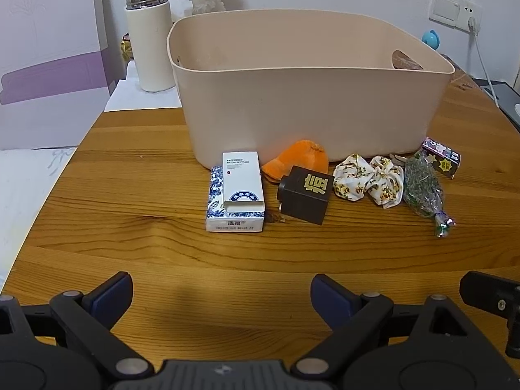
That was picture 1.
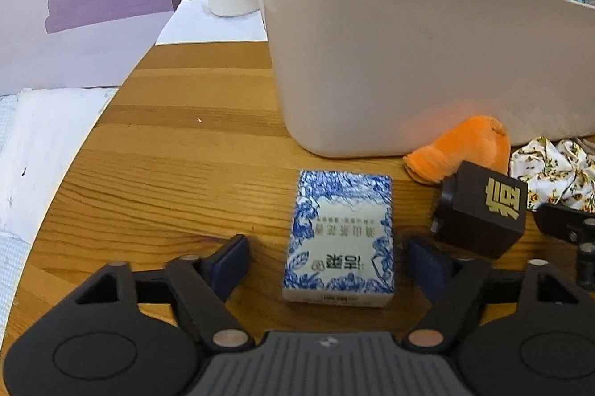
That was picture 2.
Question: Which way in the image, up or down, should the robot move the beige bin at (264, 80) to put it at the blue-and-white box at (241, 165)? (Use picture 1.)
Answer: Down

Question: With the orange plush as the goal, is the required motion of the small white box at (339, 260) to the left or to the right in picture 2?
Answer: Right

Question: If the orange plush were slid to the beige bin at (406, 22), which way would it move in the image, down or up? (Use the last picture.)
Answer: Up

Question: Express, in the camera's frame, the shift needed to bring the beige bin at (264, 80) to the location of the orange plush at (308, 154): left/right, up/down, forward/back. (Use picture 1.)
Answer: Right by 4.5 cm / down by 4.9 cm / forward by 4.7 cm

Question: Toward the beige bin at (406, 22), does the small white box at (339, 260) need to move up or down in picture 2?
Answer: Up

